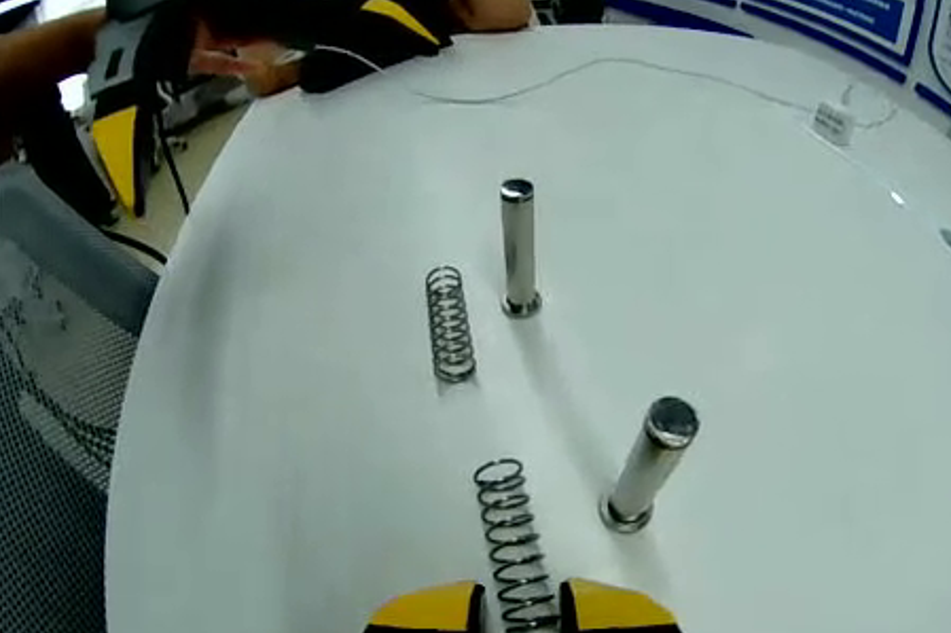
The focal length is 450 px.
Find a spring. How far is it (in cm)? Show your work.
Location: (513, 543)
Opposite edges: (489, 551), (539, 539)
Size in the image = sqrt((539 - 489)**2 + (551 - 539)**2) = 51 px
Real size ~ 1.5 cm
Distance from the camera = focal length * real size / size in the image = 450 * 1.5 / 51 = 13.2 cm
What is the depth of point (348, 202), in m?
0.249
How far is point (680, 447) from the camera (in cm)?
8.7
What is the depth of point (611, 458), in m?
0.145
